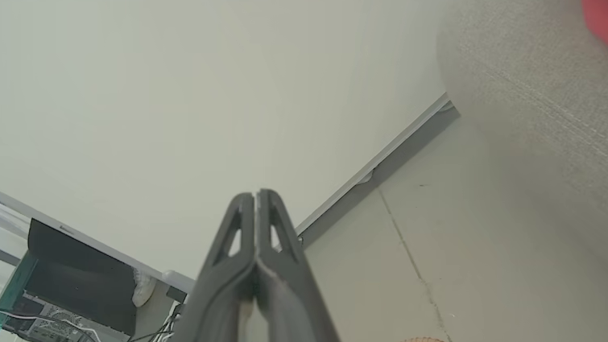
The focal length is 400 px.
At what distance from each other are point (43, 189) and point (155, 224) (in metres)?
0.246

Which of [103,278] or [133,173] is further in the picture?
[103,278]

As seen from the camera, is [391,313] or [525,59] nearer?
[525,59]

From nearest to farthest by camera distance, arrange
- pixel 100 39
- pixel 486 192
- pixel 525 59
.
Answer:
pixel 525 59
pixel 100 39
pixel 486 192

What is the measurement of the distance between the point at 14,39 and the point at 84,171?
0.279m

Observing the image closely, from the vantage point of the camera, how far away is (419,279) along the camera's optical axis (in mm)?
716

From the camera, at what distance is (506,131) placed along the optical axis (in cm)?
35.6

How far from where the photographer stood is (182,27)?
2.156 ft

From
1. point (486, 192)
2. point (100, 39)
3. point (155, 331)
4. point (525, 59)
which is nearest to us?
point (525, 59)

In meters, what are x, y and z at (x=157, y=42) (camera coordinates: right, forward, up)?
(-0.257, 0.662, 0.227)

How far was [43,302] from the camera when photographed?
136.7 cm

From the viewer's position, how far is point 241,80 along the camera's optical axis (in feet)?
2.383

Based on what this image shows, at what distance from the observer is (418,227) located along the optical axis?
0.785 m

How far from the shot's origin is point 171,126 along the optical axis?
0.748 m

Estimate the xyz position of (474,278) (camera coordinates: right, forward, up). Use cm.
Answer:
(26.1, 64.4, -16.7)

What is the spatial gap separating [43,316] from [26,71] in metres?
1.155

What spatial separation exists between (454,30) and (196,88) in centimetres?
46.1

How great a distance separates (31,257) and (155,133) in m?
1.135

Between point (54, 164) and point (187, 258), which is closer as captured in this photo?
point (54, 164)

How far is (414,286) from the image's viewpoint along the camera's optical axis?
0.716 m

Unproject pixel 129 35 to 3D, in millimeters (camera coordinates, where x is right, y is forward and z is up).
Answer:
(-301, 646, 236)

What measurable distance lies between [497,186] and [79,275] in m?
1.567

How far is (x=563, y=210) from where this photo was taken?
1.097 ft
